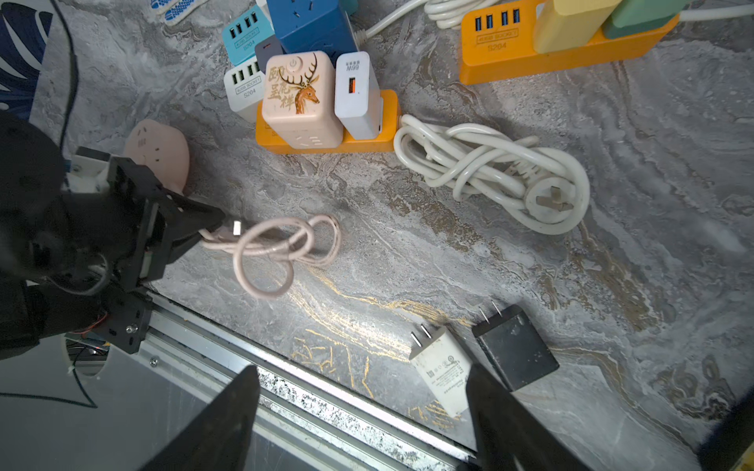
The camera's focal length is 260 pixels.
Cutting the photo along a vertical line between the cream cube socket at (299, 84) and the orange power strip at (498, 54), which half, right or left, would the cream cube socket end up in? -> left
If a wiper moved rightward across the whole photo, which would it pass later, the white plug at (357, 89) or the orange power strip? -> the orange power strip
